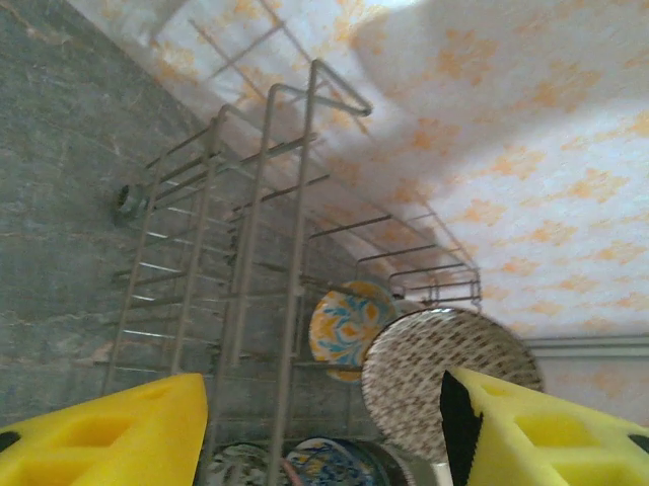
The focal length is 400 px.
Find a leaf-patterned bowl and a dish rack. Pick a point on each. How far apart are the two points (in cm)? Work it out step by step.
Leaf-patterned bowl: at (346, 321), depth ~ 52.2 cm
Dish rack: at (267, 258), depth ~ 51.1 cm
Difference in the image plane ~ 13.1 cm
Depth difference = 52.2 - 51.1 = 1.1 cm
Total distance = sqrt(difference in the image plane**2 + depth difference**2) = sqrt(13.1**2 + 1.1**2) = 13.1 cm
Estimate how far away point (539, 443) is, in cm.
7.0
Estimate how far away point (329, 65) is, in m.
0.38
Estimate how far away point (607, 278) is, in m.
0.57
